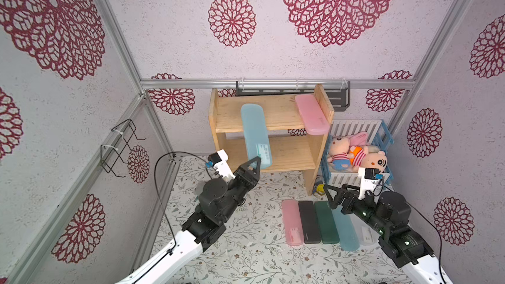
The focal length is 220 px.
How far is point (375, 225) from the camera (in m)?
0.569
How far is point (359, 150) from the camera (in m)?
1.059
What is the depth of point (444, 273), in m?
0.462
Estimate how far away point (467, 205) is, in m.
0.739
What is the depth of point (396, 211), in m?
0.500
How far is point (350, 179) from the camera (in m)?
1.050
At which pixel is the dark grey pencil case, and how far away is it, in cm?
(311, 231), 93.2 cm
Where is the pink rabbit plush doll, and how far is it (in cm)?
(340, 146), 107.0 cm
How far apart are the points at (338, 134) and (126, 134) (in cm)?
98.2
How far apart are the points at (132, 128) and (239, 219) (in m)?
0.576
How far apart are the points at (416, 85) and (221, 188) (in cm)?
96.7
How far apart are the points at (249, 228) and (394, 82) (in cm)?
90.4
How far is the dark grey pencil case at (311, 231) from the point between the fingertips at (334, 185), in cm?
30.7
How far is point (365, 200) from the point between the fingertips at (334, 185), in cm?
11.8
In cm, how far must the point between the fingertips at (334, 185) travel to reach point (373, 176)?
13.9
